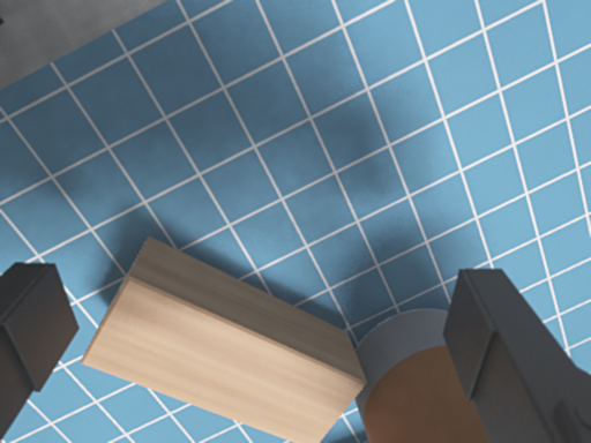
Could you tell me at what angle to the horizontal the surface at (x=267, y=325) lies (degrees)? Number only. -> 90
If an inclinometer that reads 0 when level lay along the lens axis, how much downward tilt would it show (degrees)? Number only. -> 68
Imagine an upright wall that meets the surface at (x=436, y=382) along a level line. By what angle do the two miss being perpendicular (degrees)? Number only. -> 90
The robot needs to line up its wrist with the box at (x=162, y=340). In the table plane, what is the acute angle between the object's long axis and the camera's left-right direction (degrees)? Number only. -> 33
